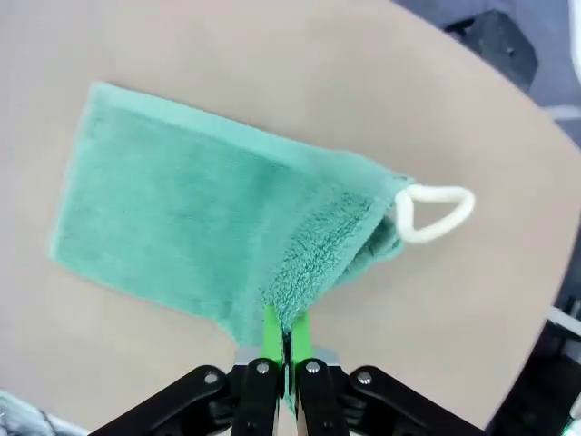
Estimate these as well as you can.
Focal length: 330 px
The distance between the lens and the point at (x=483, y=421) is 421 mm.
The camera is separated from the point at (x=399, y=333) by 344 mm.
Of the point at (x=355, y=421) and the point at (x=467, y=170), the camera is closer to the point at (x=355, y=421).
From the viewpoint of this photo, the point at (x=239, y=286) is 298 mm away.
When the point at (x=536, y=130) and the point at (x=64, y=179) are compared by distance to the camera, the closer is the point at (x=64, y=179).
